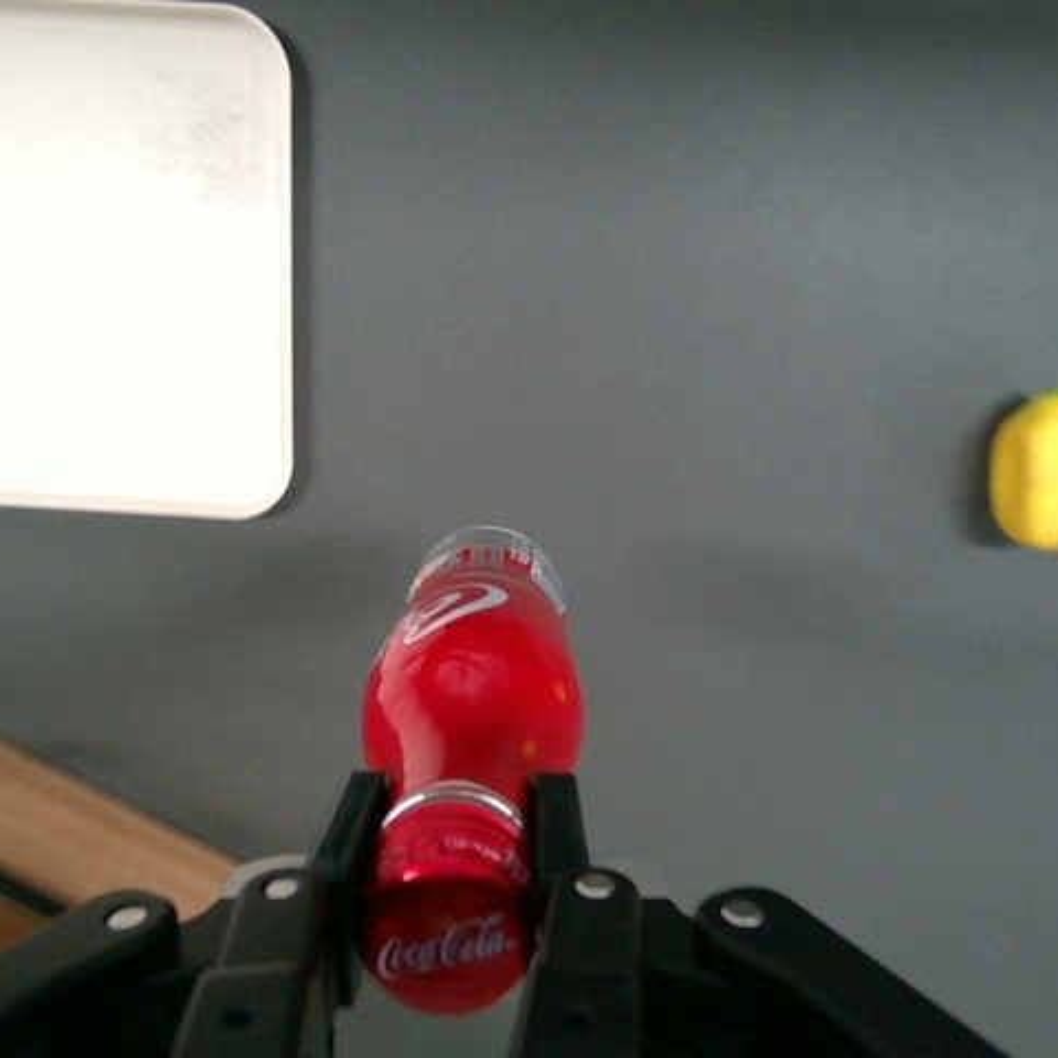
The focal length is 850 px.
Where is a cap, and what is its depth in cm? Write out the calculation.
Position in the image: (450, 935)
Endpoints: (366, 898), (527, 898)
Size in the image = 527 - 366 = 161 px
Real size: about 2.3 cm
Depth = focal length * real size / size in the image = 850 * 2.3 / 161 = 12.1 cm
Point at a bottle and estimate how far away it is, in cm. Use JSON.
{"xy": [474, 706], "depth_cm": 16.4}
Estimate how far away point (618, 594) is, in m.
0.511
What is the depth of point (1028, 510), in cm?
45.5
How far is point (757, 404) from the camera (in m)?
0.483
